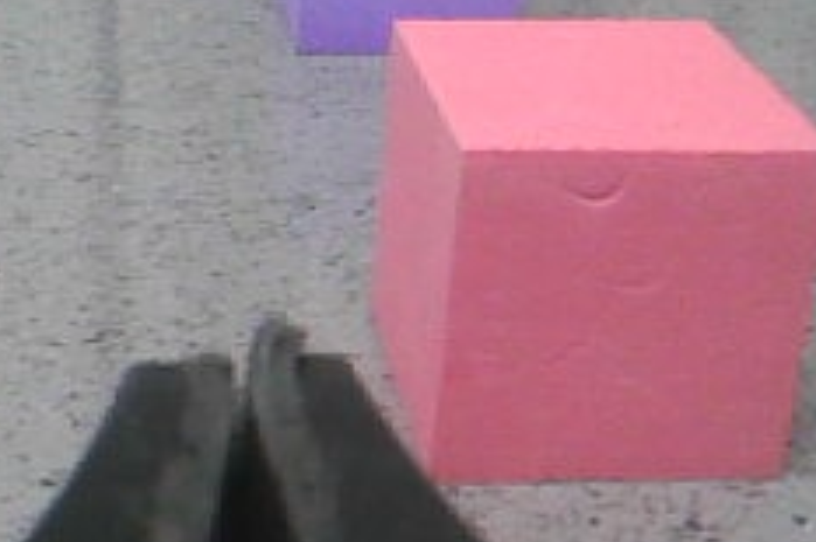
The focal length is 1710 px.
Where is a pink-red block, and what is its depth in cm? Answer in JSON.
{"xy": [600, 187], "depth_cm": 26.6}
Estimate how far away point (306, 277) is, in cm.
34.8
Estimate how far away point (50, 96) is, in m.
0.437
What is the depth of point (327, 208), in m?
0.378
